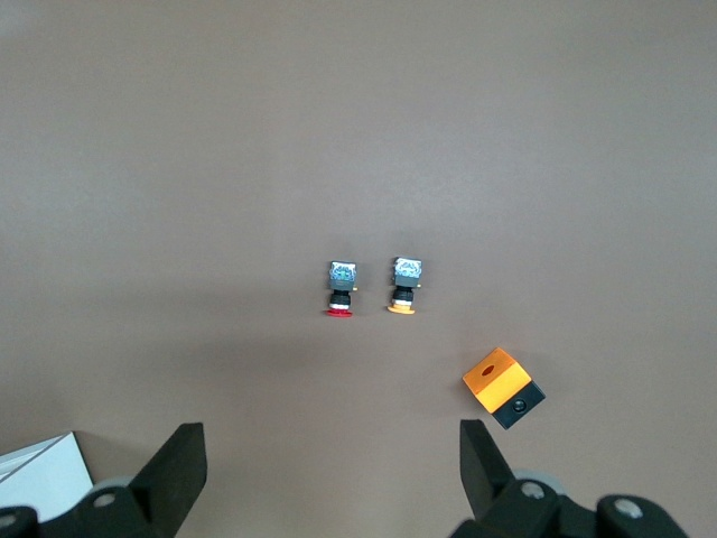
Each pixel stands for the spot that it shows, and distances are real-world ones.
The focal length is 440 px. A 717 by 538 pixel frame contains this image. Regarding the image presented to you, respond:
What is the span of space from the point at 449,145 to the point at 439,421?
407 millimetres

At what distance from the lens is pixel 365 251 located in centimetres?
62.3

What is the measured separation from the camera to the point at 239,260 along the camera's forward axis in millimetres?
622

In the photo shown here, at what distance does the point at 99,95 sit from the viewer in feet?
1.951

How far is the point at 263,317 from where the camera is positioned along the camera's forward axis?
0.631 metres

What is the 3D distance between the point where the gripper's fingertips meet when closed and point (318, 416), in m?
0.513

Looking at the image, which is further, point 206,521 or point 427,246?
point 206,521

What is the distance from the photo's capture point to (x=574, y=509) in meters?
0.105

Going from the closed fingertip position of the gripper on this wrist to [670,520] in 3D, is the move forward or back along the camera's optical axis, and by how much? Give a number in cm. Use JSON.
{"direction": "back", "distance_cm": 7.2}

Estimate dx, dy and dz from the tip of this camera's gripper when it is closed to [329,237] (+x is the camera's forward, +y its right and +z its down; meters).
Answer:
(0.456, -0.034, -0.108)

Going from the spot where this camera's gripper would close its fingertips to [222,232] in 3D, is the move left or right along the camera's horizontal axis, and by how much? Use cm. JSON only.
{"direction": "left", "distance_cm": 18.7}

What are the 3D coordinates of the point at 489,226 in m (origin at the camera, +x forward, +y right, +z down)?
(0.623, 0.183, -0.063)

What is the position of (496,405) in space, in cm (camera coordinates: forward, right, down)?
(57.0, 17.9, 17.7)

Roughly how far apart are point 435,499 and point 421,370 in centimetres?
20.8

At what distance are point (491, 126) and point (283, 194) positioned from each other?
0.307 meters

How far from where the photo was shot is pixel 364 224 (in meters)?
0.619

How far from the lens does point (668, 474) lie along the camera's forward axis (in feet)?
2.183

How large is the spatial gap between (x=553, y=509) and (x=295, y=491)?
64.7cm

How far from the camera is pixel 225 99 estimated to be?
598mm

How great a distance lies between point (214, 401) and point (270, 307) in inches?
6.55

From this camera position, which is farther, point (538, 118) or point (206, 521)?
point (206, 521)

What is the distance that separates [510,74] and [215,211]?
455mm

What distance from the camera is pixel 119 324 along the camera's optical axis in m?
0.628

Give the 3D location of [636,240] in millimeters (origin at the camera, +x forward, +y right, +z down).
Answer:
(627, 402, -44)
